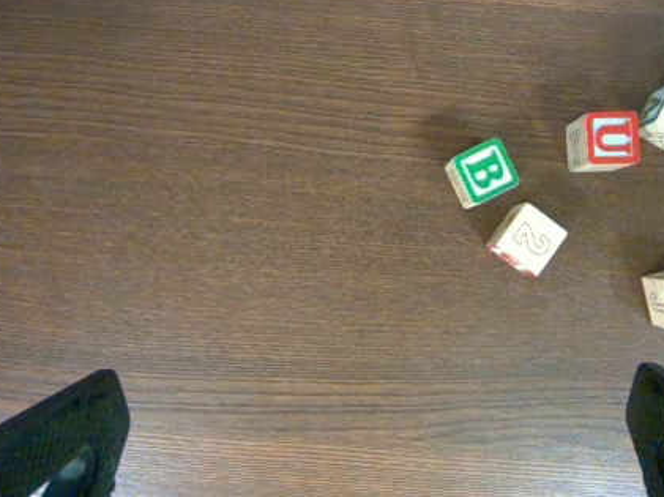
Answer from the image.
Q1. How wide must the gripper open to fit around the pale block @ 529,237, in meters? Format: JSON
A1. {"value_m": 0.033}

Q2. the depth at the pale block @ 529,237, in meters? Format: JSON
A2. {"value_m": 0.288}

